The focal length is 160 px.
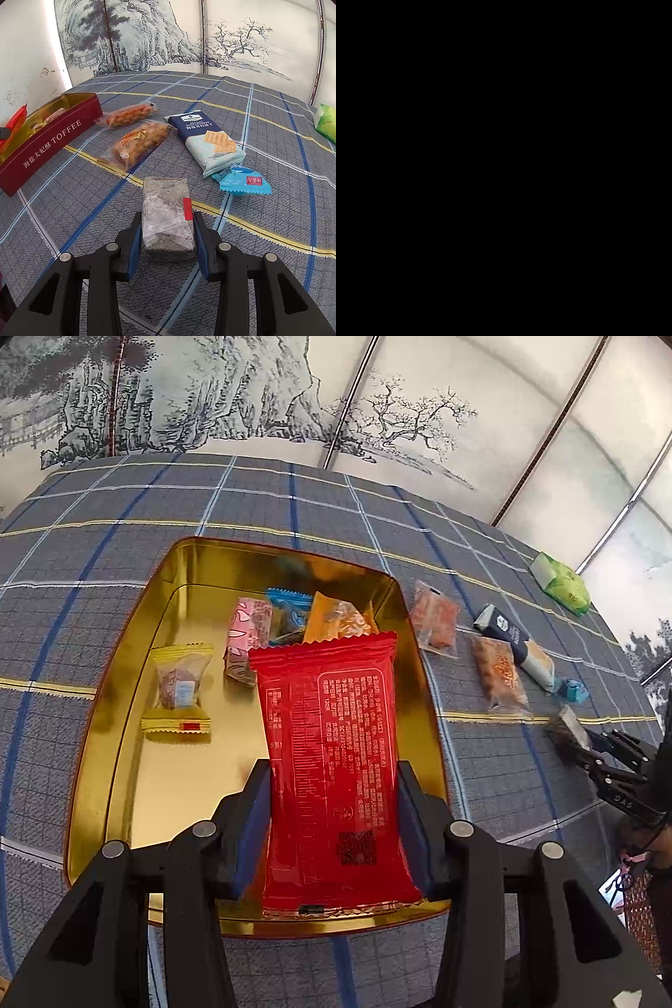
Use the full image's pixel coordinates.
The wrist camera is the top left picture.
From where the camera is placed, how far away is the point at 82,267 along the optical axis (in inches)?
2.43

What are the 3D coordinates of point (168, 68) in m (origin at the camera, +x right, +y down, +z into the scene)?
(0.003, -0.484, 0.662)

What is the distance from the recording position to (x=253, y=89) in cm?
38.9

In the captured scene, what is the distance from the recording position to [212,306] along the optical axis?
0.076 meters

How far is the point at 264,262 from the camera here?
0.194 feet

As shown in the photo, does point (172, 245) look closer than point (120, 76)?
Yes

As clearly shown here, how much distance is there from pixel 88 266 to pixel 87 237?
6.6cm

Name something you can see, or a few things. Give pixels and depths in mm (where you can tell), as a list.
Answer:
- crinkly clear-wrapped dark bar [166,214]
- plaid tablecloth [283,206]: 127 mm

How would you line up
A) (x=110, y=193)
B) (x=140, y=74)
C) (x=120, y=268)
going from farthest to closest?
(x=140, y=74), (x=110, y=193), (x=120, y=268)

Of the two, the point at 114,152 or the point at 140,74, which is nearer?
the point at 114,152

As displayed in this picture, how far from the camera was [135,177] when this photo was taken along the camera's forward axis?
167 mm

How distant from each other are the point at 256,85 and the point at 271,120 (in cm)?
27.5

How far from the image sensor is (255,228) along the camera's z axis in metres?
0.116

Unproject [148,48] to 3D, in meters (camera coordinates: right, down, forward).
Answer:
(-0.093, -0.589, 0.616)

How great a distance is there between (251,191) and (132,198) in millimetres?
108

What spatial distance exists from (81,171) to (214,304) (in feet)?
0.647

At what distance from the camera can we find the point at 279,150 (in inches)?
7.32

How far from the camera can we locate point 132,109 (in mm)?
240
